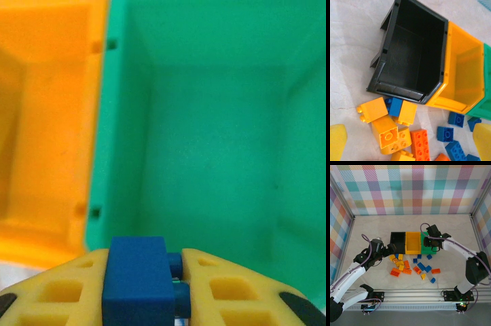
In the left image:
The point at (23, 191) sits 22.4 cm from the camera.
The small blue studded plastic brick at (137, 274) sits 7.5 cm from the camera.
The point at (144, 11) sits 14.8 cm from the camera.
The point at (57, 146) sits 22.3 cm from the camera.
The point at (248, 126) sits 20.1 cm from the camera.
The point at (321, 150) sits 13.2 cm from the camera.
